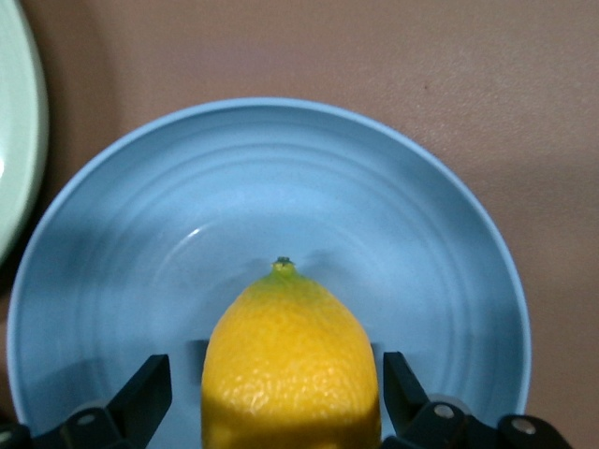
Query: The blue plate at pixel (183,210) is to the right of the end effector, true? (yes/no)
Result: No
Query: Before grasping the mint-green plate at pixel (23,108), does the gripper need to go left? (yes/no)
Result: Yes
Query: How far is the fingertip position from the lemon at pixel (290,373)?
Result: 6.7 centimeters
